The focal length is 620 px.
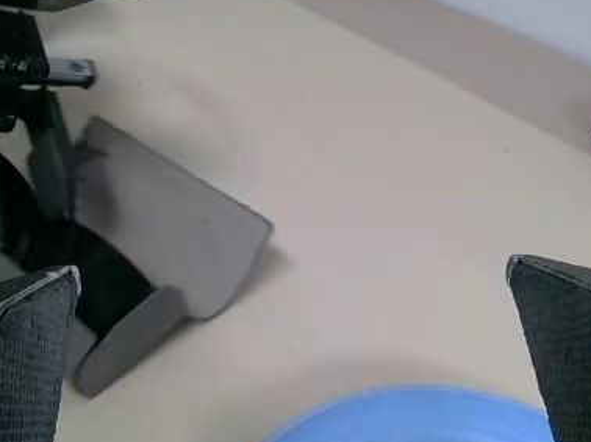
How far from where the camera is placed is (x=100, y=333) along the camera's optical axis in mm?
242

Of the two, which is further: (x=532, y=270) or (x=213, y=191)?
(x=213, y=191)

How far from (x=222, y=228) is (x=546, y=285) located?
9.40 inches

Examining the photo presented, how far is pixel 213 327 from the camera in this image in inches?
11.34

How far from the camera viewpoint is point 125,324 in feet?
0.82

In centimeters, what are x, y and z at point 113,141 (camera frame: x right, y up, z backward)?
(-10.4, 4.6, -34.3)

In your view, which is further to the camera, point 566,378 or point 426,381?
point 426,381

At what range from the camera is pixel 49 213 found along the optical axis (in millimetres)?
280

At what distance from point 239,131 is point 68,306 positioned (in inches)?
13.93

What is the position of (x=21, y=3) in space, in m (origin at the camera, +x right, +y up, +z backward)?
(-0.114, 0.091, -0.248)

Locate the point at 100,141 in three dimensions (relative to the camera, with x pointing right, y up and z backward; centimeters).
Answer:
(-11.1, 4.6, -34.2)

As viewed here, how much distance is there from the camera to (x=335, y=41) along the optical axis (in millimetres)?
629

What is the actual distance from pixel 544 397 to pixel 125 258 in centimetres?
21.7

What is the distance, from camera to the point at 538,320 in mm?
97

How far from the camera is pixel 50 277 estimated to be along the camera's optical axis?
8.9 cm

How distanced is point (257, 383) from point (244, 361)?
0.01 meters

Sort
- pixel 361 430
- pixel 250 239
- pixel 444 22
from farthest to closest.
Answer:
pixel 444 22 → pixel 250 239 → pixel 361 430

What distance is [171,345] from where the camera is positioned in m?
0.28

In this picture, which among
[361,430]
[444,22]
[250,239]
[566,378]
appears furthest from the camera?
[444,22]

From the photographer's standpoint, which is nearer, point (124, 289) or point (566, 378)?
point (566, 378)

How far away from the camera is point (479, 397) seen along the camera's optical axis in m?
0.25

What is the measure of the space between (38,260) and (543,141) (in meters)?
0.40

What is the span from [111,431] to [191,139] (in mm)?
232
